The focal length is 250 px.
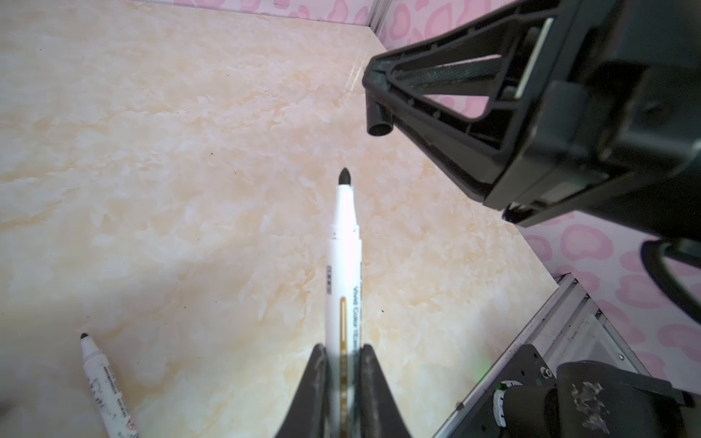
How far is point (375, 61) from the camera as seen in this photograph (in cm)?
12.6

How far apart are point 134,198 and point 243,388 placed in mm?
219

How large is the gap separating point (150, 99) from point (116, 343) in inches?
11.16

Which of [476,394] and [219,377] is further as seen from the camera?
[476,394]

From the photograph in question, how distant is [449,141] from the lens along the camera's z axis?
0.099 metres

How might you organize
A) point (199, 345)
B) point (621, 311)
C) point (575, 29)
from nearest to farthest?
point (575, 29)
point (199, 345)
point (621, 311)

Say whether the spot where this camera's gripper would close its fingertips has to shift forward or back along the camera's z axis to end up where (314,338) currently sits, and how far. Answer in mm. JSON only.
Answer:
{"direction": "forward", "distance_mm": 174}

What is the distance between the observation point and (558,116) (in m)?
0.066

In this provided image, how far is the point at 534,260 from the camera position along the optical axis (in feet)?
1.503

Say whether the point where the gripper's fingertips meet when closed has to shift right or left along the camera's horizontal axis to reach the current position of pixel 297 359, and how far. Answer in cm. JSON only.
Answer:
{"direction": "left", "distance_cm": 4.5}

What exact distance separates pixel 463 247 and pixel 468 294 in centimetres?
7.5

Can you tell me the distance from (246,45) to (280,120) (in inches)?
6.80

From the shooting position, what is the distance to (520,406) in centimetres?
26.8

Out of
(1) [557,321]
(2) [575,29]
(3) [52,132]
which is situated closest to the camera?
(2) [575,29]

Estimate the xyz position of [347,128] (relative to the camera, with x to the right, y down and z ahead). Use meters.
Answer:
(0.011, -0.151, 0.440)

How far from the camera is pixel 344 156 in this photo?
40.5 centimetres

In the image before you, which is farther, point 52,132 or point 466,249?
point 466,249

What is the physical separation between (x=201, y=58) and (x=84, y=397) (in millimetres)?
422

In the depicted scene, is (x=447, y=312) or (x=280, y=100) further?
(x=280, y=100)

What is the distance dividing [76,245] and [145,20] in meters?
0.360

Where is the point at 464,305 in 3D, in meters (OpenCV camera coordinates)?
(0.180, 0.119, 0.357)

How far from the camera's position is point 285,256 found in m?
0.298

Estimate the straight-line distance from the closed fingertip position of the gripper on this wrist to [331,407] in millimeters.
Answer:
16

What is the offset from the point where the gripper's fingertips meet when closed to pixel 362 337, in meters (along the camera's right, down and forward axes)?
(0.025, 0.079, 0.192)

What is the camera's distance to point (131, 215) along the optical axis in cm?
25.9

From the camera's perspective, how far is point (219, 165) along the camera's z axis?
32.1 centimetres

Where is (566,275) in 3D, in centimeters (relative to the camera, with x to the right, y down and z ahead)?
(43.7, 10.4, 47.6)
